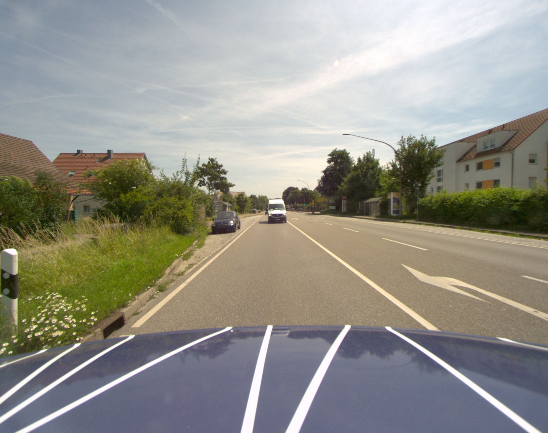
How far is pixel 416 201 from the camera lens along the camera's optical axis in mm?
24892

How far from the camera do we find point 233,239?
1314cm

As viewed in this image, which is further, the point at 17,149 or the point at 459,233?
the point at 17,149

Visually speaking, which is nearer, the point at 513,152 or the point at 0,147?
the point at 0,147

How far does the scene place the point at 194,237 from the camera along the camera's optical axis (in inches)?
464

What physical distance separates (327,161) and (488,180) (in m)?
27.5

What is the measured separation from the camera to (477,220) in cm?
1515

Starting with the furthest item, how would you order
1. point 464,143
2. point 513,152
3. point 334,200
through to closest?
1. point 334,200
2. point 464,143
3. point 513,152

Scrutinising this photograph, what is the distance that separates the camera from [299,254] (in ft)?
27.3

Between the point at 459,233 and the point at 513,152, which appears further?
the point at 513,152

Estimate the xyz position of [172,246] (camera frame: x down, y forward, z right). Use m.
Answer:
(1.19, 9.13, -4.07)

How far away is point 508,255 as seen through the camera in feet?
24.3

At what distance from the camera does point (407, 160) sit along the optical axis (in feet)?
83.9

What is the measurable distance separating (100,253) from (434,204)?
22.7 m

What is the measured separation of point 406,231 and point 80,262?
1557 centimetres

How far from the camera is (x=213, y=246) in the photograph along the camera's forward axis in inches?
439

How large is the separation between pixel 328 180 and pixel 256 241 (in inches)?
1685

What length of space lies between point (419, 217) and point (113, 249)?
24.3 metres

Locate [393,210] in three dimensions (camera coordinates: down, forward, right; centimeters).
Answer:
(-74, 2765, 1421)

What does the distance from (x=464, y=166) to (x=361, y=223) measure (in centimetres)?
2641

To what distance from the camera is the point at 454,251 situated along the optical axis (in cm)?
810

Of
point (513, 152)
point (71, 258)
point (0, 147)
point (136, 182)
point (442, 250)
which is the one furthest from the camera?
point (513, 152)

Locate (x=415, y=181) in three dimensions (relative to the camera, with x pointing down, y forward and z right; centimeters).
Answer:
(-424, 2758, 1686)
